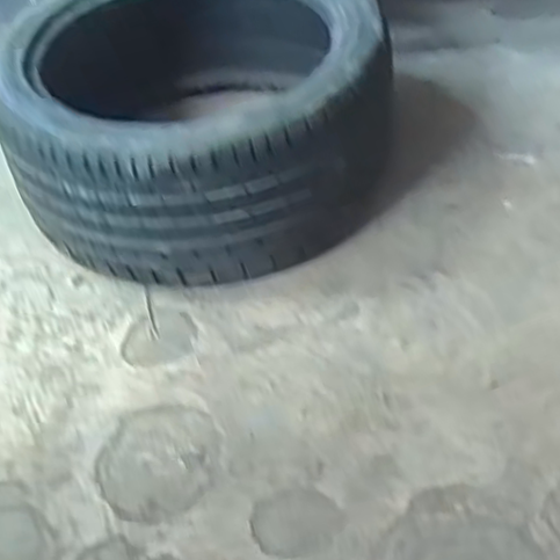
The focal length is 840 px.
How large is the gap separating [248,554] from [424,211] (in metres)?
0.63

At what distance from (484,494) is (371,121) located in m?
0.56

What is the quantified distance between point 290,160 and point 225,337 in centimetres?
26.3

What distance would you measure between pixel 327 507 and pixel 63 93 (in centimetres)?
94.3

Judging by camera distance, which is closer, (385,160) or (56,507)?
(56,507)

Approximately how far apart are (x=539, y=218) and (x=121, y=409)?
705 mm

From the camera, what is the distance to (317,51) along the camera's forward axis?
1652mm

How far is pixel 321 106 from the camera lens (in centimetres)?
115.2

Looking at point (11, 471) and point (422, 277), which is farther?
point (422, 277)

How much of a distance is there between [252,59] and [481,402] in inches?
33.02

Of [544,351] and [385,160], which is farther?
[385,160]

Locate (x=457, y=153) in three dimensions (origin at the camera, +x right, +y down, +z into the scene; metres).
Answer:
(0.296, -0.210, 1.422)

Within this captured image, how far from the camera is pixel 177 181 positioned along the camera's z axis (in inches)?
44.13

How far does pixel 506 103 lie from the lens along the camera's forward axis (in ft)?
5.00

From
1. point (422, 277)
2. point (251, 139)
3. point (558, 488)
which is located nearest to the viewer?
point (558, 488)

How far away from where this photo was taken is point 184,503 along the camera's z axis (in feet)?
3.29

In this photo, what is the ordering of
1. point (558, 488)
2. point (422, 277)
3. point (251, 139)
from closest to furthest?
1. point (558, 488)
2. point (251, 139)
3. point (422, 277)

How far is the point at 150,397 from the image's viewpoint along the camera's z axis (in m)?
1.12

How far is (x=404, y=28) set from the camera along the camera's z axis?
1.65m

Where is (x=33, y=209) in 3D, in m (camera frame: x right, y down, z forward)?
(-0.381, -0.109, 1.307)

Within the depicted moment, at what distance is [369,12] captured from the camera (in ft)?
4.09

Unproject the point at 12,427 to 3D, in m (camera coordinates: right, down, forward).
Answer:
(-0.357, 0.196, 1.116)

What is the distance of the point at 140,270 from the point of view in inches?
48.49
